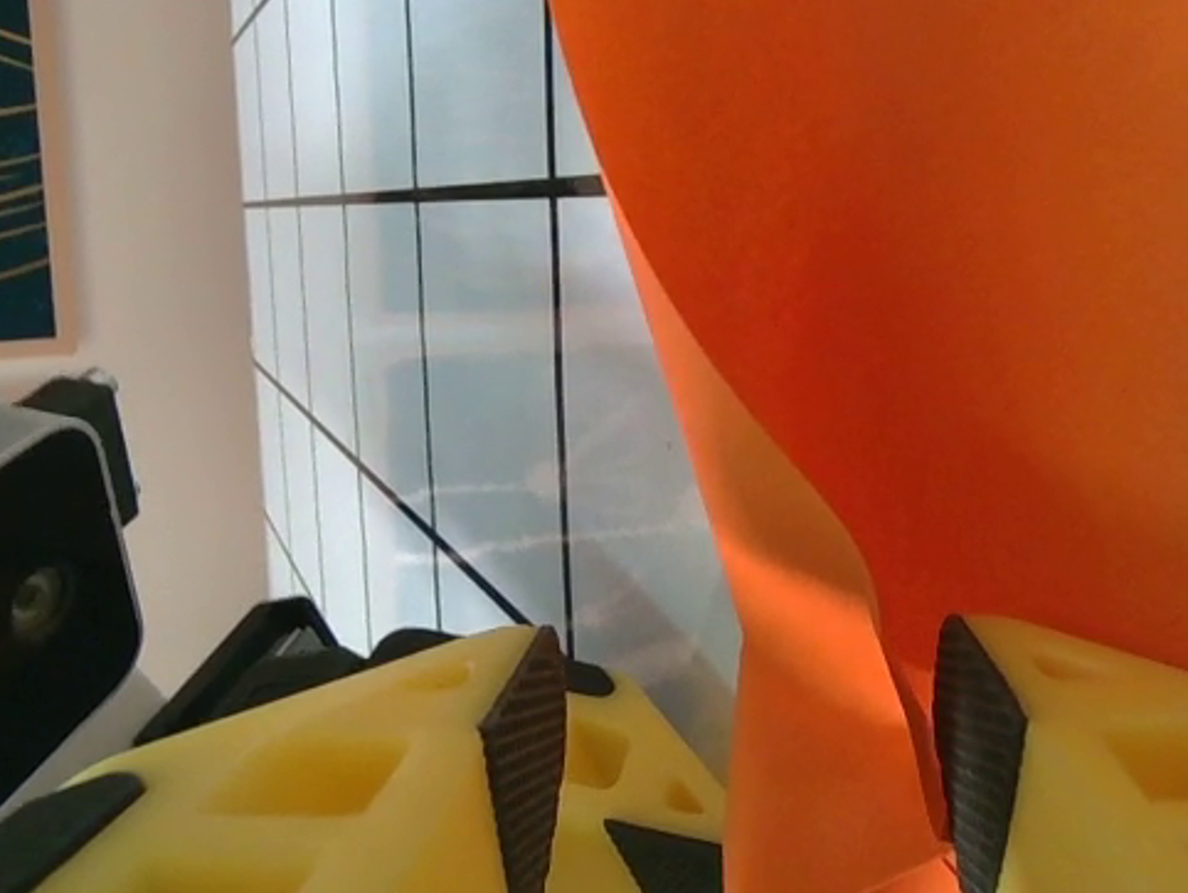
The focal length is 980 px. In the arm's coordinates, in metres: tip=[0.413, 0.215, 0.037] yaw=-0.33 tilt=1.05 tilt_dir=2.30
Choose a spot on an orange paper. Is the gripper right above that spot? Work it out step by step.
Orange paper: pixel (1019, 173)
Spot straight below the gripper: (891, 635)
Gap right in the image ≈ 0.014 m
Gap up in the image ≈ 0.047 m
Image right, in the arm's axes = (cos(yaw), sin(yaw)) = (cos(-0.33), sin(-0.33)) = (0.946, -0.324)
Image up, in the arm's axes = (-sin(yaw), cos(yaw)) = (0.324, 0.946)
Move = gap right · image right + gap up · image up = 0.014 · (0.946, -0.324) + 0.047 · (0.324, 0.946) = (0.028, 0.040) m
Target = tip + move = (0.413, 0.215) + (0.028, 0.040) = (0.441, 0.255) m
Length of the move = √(0.028² + 0.040²) = 0.049 m
Lined up (within 0.02 m)? 0.049 ≥ 0.02, so no
